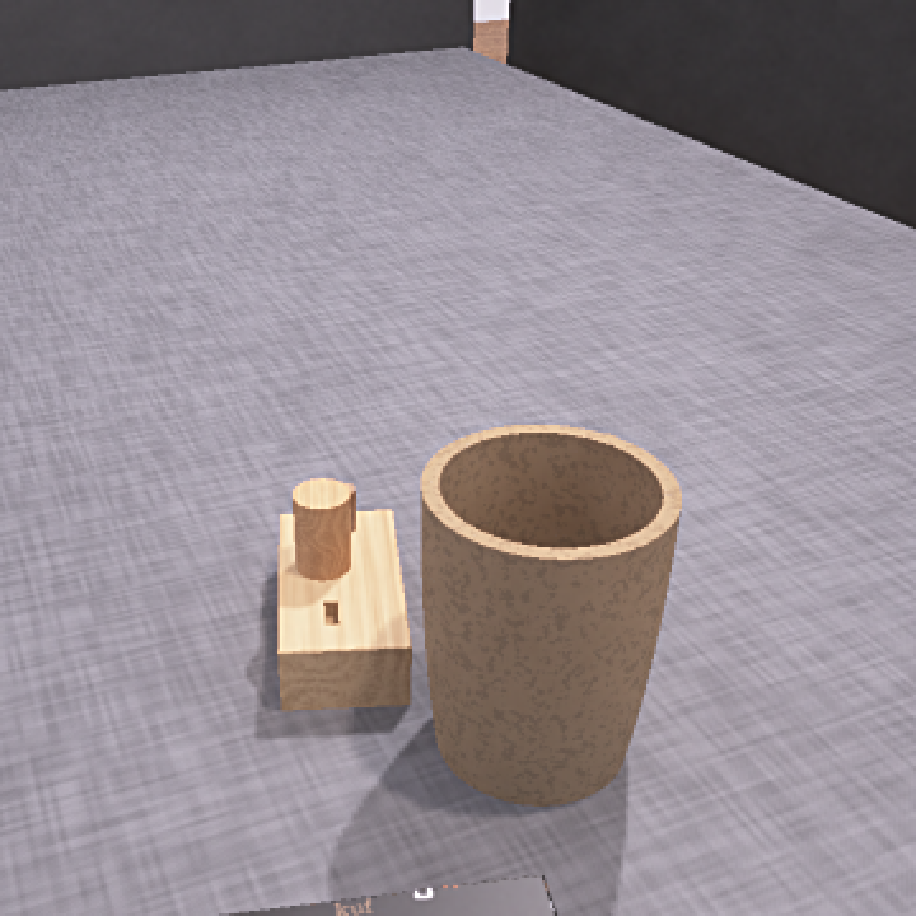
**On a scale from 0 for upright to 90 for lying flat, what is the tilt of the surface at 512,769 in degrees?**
6

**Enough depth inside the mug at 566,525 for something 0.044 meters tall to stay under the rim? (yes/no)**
Yes.

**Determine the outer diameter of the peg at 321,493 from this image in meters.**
0.019

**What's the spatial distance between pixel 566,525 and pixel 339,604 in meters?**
0.079

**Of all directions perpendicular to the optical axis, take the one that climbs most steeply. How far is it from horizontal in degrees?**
60

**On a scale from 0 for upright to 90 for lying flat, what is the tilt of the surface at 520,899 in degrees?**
90

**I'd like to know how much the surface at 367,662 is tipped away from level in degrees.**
89

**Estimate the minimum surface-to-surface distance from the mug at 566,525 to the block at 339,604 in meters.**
0.007

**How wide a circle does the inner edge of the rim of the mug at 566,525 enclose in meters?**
0.061

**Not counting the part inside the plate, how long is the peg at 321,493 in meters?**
0.029

